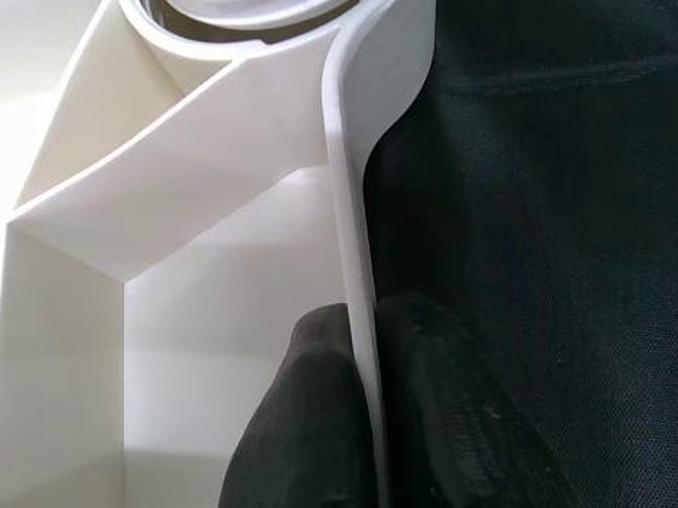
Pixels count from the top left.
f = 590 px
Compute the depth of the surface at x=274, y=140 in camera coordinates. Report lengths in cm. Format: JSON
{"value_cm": 12.3}

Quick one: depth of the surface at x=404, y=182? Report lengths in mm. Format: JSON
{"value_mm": 133}

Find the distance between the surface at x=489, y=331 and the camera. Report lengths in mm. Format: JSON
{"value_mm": 117}

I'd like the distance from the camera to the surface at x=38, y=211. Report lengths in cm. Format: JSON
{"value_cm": 11.4}

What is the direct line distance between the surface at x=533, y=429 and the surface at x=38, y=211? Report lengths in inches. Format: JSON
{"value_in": 3.9}

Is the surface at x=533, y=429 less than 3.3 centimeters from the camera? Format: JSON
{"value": false}

